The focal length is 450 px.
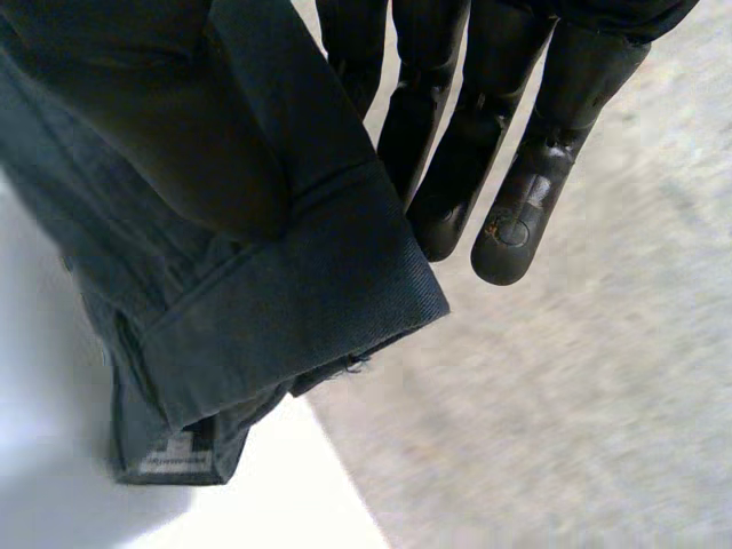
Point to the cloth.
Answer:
(252, 286)

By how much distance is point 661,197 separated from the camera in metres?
0.545

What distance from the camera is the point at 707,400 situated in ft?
1.732

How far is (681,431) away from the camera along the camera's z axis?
53.5cm

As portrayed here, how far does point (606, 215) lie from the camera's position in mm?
563

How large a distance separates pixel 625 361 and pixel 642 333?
41 millimetres

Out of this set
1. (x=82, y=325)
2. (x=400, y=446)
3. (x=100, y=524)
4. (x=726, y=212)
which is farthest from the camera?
(x=400, y=446)

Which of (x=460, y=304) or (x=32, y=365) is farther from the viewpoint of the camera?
(x=460, y=304)

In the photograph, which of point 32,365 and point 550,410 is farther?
point 550,410

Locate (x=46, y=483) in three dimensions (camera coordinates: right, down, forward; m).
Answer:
(-0.217, 0.146, 0.306)

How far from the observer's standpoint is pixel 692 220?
0.535 meters

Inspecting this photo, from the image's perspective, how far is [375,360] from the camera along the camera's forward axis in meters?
0.646

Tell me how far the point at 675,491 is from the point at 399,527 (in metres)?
0.352

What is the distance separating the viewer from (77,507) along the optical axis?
314mm

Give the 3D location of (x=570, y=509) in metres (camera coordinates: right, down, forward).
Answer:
(0.265, 0.304, 0.569)

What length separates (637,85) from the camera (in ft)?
1.818

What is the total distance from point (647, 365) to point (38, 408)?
0.628 m

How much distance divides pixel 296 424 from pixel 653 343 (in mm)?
469
